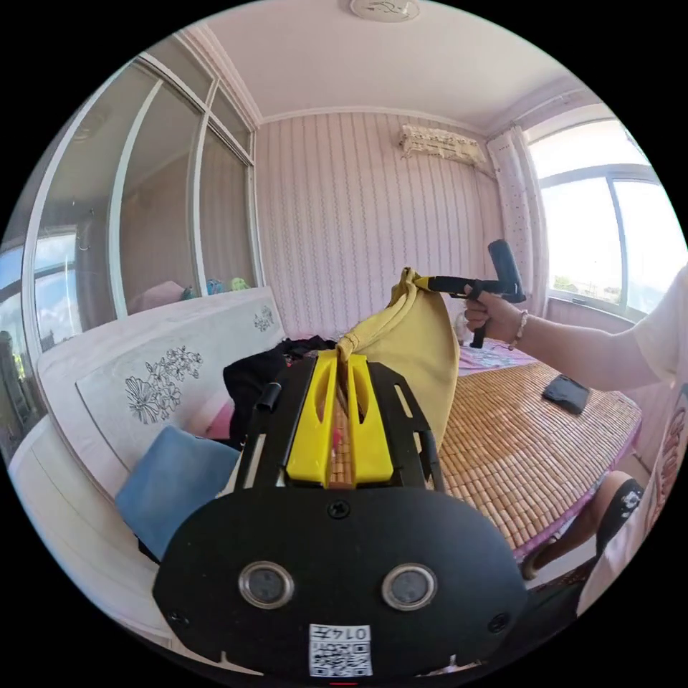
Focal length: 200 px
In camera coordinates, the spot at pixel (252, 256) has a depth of 2.30 m.
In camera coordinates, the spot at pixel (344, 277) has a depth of 2.53 m.
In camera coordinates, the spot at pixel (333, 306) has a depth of 2.65 m.
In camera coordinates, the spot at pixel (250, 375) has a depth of 0.77 m.
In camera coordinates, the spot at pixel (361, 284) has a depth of 2.56 m.
